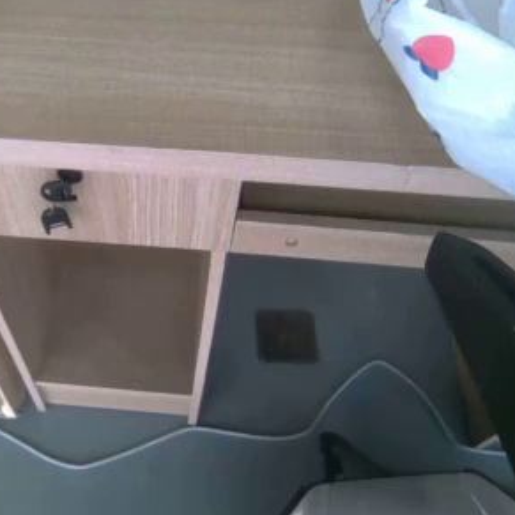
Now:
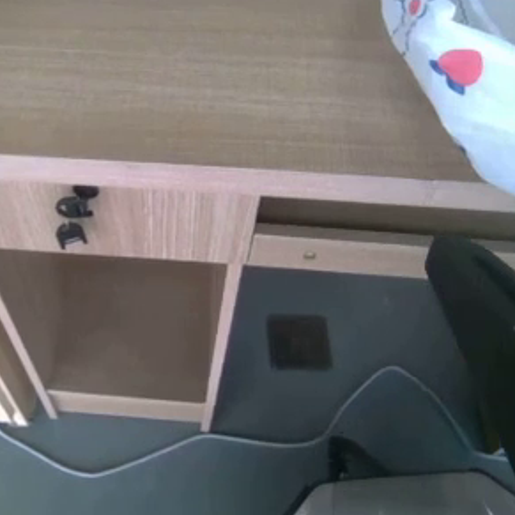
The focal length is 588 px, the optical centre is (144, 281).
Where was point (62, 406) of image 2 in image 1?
[51, 397]
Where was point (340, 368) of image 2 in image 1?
[327, 362]
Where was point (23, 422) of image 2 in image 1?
[12, 413]
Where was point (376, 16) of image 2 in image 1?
[355, 6]
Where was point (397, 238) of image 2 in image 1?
[379, 225]
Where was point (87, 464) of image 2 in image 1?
[78, 457]
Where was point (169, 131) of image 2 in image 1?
[151, 117]
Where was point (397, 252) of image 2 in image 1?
[376, 239]
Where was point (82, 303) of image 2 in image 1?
[71, 295]
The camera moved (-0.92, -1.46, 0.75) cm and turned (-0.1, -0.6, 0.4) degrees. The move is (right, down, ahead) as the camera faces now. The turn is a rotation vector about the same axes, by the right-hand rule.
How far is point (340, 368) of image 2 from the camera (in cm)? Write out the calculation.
In image 1: (327, 362)
Lens distortion: small
Without the rotation = (327, 362) rotated by (0.1, 0.6, -0.4) degrees = (334, 360)
Disparity in y = 360 - 368 = -8 px, too small to triangulate
Depth by eye ≈ 110.5 cm
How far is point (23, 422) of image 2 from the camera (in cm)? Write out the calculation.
In image 1: (12, 413)
Lens distortion: small
Without the rotation = (12, 413) rotated by (0.1, 0.6, -0.4) degrees = (19, 413)
Disparity in y = 413 - 422 = -9 px, too small to triangulate
Depth by eye ≈ 102.8 cm
